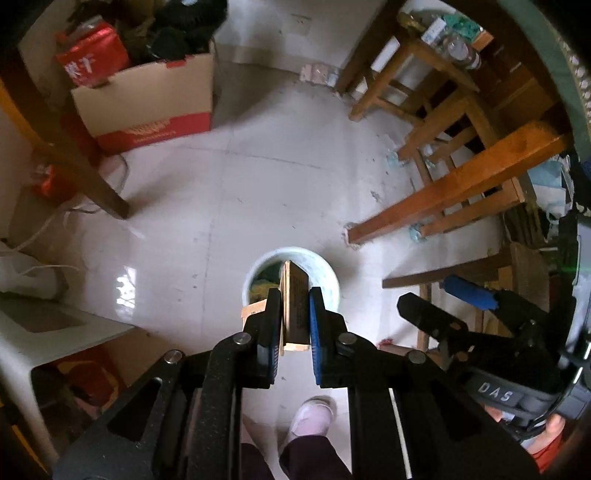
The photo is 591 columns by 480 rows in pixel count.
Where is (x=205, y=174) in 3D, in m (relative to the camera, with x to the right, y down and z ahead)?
(-0.254, -0.179, 0.587)

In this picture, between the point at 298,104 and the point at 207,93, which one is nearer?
the point at 207,93

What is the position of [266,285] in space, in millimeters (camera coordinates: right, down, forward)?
(-64, 103, 485)

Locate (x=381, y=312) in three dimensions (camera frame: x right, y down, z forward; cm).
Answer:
(26.3, 23.0, 64.2)

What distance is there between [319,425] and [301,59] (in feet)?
4.17

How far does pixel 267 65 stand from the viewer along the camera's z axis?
764mm

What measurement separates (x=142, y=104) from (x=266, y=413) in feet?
2.83

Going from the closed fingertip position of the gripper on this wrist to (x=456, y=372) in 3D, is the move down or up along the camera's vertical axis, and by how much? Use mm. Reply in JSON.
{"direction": "down", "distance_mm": 23}

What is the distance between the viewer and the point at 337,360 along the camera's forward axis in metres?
0.07

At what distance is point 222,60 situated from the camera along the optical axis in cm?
71.0

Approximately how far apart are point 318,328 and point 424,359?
43 mm

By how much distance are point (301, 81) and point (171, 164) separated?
638 mm

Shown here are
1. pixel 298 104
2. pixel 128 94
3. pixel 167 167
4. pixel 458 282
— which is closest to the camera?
pixel 458 282

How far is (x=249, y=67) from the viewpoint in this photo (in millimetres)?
746

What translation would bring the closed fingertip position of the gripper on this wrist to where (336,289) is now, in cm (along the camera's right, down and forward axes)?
(7.9, 6.4, 29.6)

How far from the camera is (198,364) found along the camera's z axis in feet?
0.21

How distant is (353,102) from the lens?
0.84 m

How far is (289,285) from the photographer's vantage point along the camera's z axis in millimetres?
117

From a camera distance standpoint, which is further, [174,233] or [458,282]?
[174,233]

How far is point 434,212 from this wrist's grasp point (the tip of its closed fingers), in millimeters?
372

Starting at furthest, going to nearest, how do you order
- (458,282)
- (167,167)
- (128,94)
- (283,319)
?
(167,167)
(128,94)
(458,282)
(283,319)

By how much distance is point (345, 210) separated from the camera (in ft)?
2.26

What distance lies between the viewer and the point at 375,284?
0.66m

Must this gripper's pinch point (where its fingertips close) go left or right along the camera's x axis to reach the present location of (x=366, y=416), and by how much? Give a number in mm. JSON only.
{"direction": "right", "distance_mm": 19}

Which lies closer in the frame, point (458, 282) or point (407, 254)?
point (458, 282)

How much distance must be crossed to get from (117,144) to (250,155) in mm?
429

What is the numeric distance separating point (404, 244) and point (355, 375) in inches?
29.86
